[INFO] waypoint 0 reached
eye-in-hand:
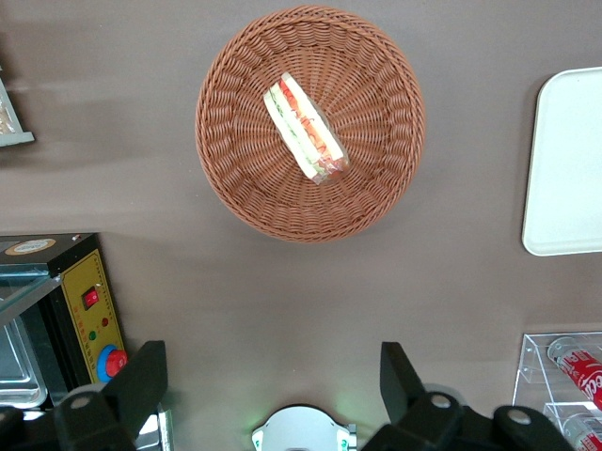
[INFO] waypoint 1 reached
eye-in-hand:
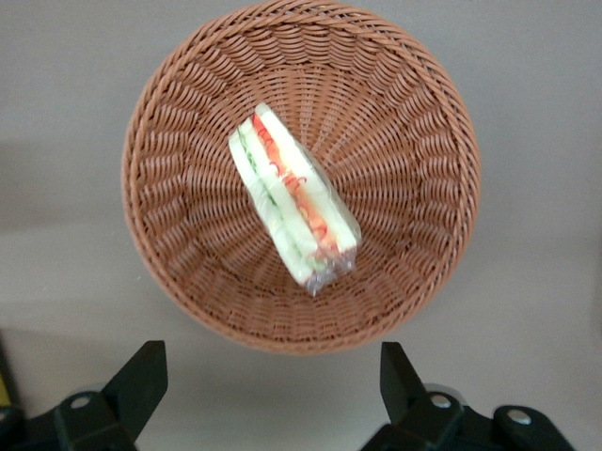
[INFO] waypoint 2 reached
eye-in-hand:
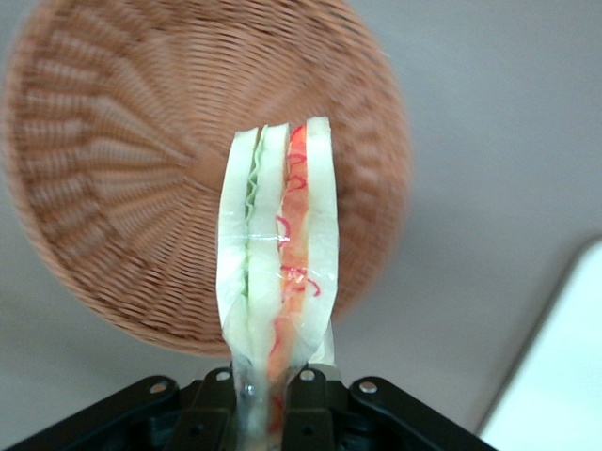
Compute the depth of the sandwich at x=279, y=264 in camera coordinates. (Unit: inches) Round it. About 6 in.
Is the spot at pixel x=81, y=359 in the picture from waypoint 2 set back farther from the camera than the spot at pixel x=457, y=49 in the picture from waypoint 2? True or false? True.
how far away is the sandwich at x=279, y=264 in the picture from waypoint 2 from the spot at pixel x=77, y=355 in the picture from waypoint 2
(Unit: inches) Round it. About 14 in.
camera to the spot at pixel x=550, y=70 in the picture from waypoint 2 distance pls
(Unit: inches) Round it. About 11 in.
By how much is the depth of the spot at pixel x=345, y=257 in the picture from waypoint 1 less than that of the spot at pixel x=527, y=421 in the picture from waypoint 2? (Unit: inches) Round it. 5 in.
